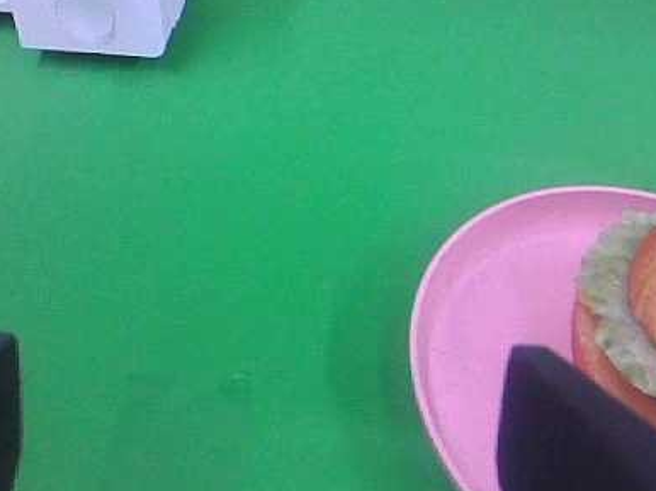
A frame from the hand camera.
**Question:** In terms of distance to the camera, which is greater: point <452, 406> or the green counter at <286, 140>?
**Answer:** The green counter at <286, 140>

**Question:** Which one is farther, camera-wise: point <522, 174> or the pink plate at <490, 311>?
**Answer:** Point <522, 174>

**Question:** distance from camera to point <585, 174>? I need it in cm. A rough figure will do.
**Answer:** 50 centimeters

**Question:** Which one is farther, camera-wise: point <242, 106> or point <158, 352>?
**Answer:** Point <242, 106>

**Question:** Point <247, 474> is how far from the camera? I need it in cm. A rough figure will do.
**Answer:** 38 centimeters

